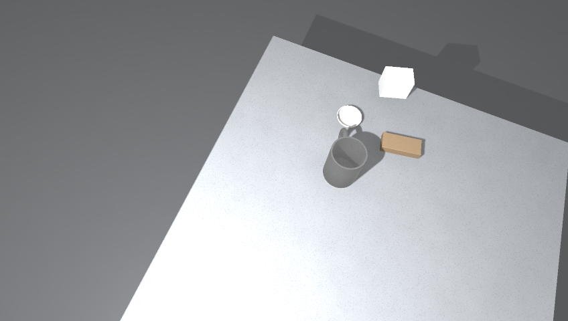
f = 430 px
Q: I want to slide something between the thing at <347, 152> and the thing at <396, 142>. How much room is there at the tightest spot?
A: 2.7 inches
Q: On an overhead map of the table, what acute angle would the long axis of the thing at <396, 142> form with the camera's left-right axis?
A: 11°
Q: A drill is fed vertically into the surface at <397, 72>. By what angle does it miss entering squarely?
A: 0°
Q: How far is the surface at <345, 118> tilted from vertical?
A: 90°
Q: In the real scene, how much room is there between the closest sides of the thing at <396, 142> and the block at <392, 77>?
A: 4.0 inches
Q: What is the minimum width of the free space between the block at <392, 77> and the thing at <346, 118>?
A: 2.9 inches
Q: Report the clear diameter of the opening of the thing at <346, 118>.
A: 2.0 inches
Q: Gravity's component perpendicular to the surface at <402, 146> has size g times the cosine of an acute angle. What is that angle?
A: 1°
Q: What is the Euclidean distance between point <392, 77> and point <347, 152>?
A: 7.9 inches
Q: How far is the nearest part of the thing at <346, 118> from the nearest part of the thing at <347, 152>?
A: 1.6 inches
